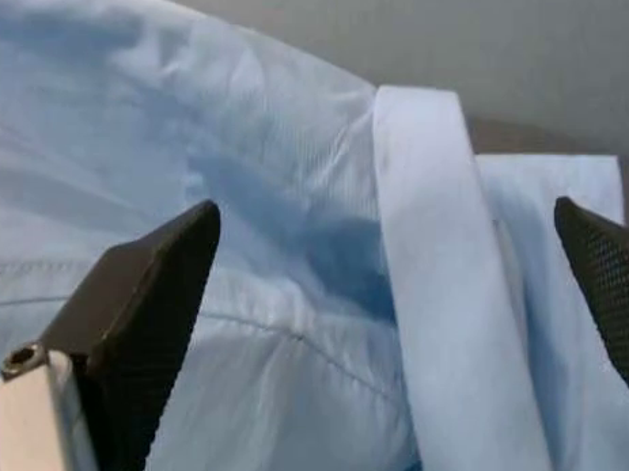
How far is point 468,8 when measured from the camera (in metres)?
0.44

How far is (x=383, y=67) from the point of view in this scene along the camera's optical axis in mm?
558

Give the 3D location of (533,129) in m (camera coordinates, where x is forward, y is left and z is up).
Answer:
(0.437, -0.226, 0.082)

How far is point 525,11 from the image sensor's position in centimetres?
39.4

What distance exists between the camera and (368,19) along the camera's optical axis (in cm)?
54.2

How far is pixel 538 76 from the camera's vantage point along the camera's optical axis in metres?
0.41

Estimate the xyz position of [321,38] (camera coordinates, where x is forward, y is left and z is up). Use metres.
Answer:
(0.625, -0.011, 0.212)

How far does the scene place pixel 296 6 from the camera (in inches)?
24.99

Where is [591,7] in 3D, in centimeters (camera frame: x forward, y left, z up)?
(35.1, -23.5, 14.5)

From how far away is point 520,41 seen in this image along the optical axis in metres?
0.41

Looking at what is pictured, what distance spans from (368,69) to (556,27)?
0.25 m

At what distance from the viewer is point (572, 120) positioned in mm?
401

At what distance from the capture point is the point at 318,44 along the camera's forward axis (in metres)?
0.63
